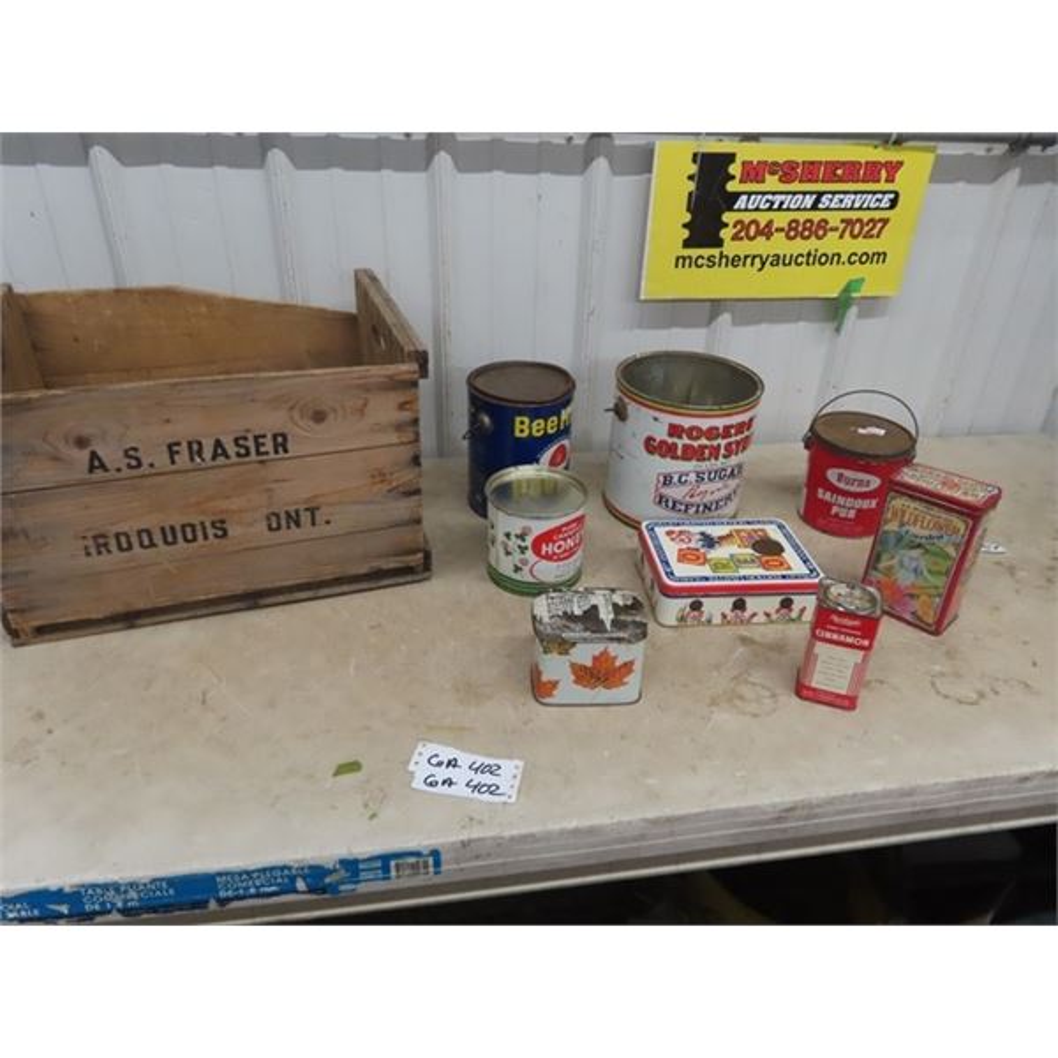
- Looking at the picture, what's the actual width of the rogers golden syrup tin at (679, 436) in m? Digits only.
= 0.16
- Can the hand, opened 0.2 m, get around the cinnamon spice tin at (840, 644)? Reply YES or NO.
= YES
- Depth reading at the rogers golden syrup tin at (679, 436) in m? Digits only.
= 1.37
- How far is the cinnamon spice tin at (840, 644) from me, looking through this camera in m? Digits only.
= 1.20
